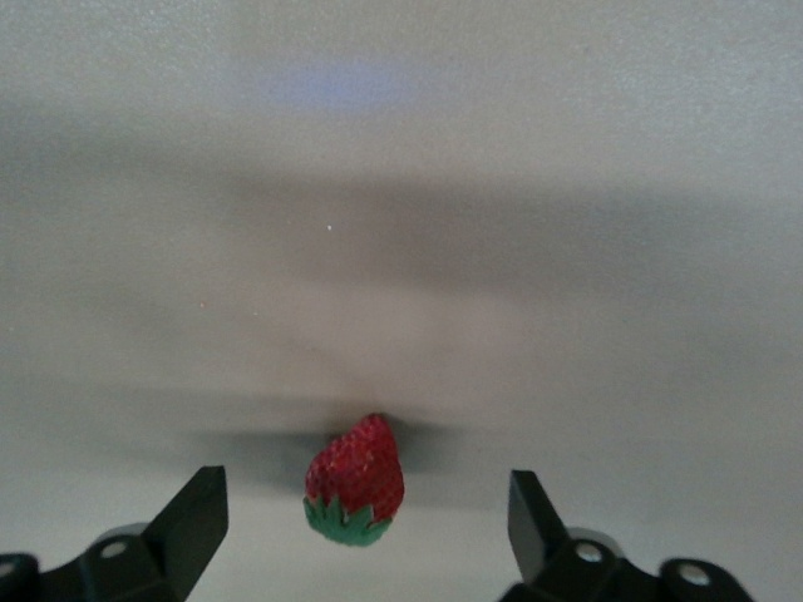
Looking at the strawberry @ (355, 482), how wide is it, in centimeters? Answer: about 3.4 cm
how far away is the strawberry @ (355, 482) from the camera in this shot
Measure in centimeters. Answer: about 14.8 cm
